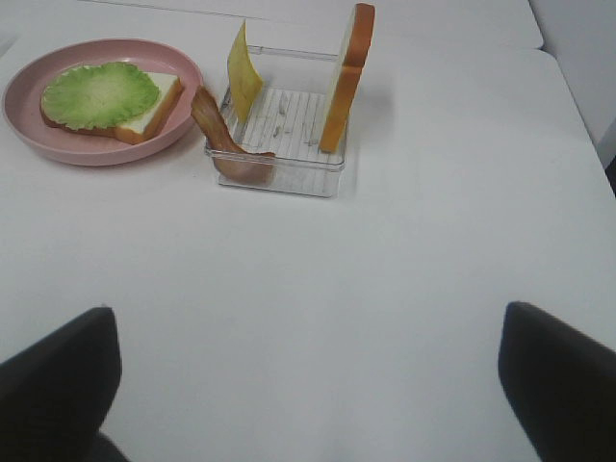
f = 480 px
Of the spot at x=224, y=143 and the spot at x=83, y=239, the spot at x=224, y=143 is higher.
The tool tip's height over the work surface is nine inches.
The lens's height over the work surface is fourteen inches.
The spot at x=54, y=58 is one inch above the work surface.
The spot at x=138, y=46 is one inch above the work surface.
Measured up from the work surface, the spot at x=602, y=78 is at two inches.
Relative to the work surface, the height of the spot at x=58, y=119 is one inch.
